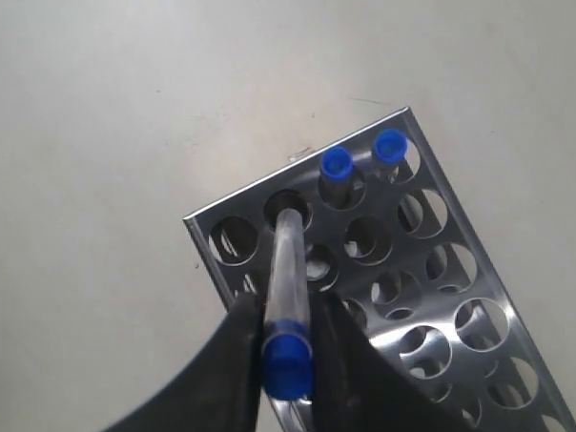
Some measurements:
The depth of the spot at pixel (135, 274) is 28.7 cm.
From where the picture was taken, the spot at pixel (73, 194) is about 29.0 cm away.
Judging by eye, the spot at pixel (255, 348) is 9.2 cm from the camera.
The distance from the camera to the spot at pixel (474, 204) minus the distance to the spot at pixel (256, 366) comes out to 19.2 cm.
